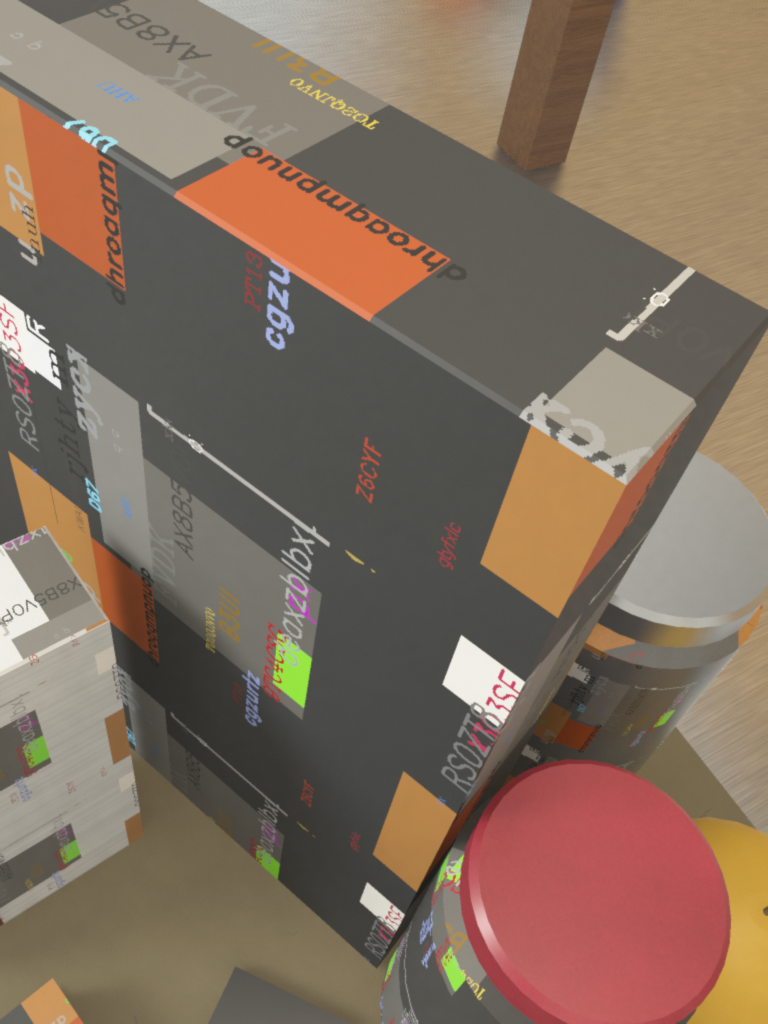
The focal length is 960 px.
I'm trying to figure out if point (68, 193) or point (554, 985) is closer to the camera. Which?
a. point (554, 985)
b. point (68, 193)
b.
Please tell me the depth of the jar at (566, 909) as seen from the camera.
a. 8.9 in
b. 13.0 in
a.
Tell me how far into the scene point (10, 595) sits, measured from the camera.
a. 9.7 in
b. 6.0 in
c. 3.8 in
a.
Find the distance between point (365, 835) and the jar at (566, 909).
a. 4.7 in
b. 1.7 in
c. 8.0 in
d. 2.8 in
d.
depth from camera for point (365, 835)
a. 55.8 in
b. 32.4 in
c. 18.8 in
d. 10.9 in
d.
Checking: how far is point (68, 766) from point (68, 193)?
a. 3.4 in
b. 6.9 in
b.
